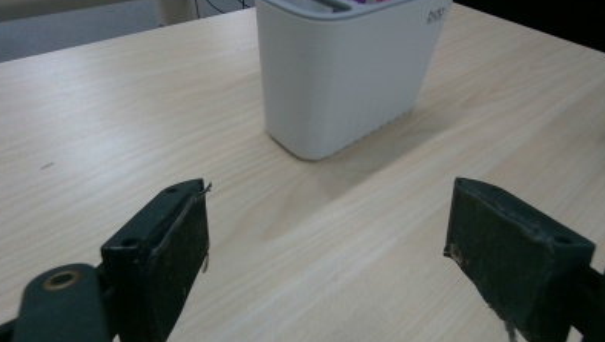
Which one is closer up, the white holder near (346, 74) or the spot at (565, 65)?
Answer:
Pretty sure it's the white holder near (346, 74).
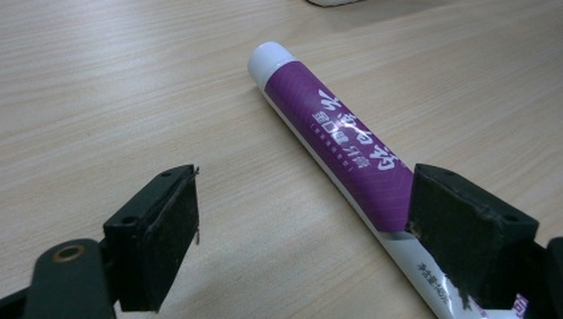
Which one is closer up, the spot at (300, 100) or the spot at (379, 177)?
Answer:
Pretty sure it's the spot at (379, 177).
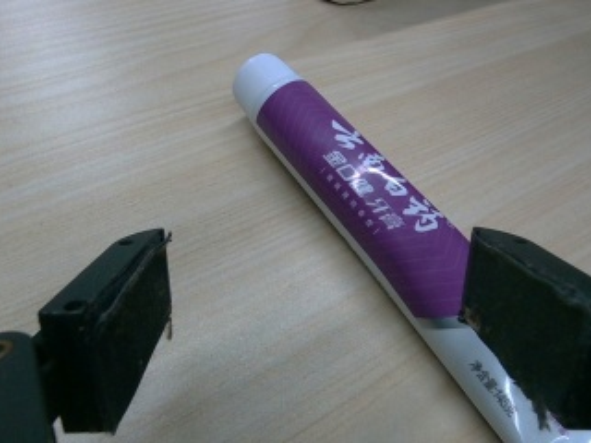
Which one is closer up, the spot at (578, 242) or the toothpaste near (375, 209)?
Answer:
Pretty sure it's the toothpaste near (375, 209).
